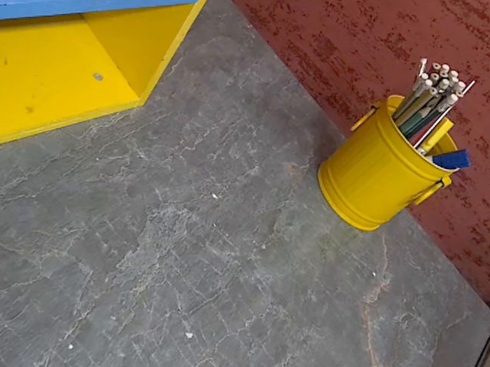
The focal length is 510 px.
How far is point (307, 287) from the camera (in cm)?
48.1
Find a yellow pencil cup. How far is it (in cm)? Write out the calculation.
Position in the image: (377, 170)
Endpoints: (328, 202), (411, 145)
Size in pixels = sqrt((411 - 328)**2 + (202 - 145)**2) = 101 px
Physical size ~ 11.0 cm
Distance = focal length * physical size / size in pixels = 510 * 11.0 / 101 = 55.5 cm
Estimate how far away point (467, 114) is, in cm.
63.5
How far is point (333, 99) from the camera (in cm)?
75.3
